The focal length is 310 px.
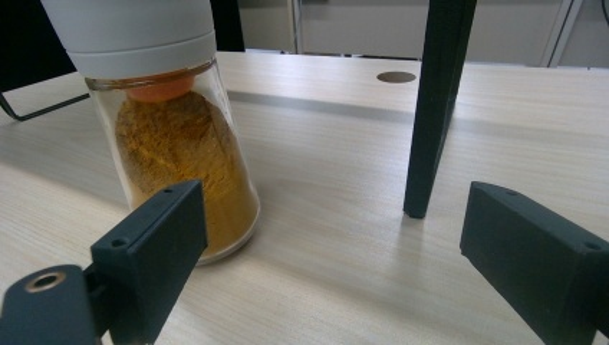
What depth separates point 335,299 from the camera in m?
0.112

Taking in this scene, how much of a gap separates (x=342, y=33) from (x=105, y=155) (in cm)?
147.8

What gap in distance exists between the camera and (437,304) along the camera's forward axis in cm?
10.8

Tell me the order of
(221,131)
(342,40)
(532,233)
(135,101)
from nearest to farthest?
(532,233) → (135,101) → (221,131) → (342,40)

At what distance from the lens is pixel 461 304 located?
107mm

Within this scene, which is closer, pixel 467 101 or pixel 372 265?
pixel 372 265

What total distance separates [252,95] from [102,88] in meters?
0.216

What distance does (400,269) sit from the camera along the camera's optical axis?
4.75 inches

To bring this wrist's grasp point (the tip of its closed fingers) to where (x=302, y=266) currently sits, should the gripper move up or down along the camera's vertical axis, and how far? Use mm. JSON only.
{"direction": "down", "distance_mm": 31}

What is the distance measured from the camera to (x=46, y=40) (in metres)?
0.651

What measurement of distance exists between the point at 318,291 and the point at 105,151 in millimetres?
191

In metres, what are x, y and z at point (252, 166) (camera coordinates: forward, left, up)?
(0.191, 0.032, 0.004)

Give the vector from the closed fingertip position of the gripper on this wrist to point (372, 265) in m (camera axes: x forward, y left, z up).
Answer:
(0.011, -0.018, -0.030)

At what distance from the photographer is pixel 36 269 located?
134 millimetres

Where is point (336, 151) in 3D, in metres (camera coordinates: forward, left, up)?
(0.199, -0.021, 0.013)

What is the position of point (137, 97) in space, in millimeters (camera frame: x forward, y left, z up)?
(90, 48, 22)

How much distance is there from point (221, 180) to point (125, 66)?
0.157 ft

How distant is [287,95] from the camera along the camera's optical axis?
29.2cm

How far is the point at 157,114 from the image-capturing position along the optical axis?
0.095 m

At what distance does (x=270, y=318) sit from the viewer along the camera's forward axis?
108 mm

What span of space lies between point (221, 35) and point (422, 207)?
1526 mm

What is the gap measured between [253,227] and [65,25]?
0.303 ft

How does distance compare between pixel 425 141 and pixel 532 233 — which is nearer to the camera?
pixel 532 233

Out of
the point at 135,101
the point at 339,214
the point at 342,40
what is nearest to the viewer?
the point at 135,101

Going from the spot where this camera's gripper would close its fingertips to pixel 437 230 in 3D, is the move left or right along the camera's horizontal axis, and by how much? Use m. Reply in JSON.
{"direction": "right", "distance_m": 0.050}

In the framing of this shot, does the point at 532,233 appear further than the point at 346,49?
No

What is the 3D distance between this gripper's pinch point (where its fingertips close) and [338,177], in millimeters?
64
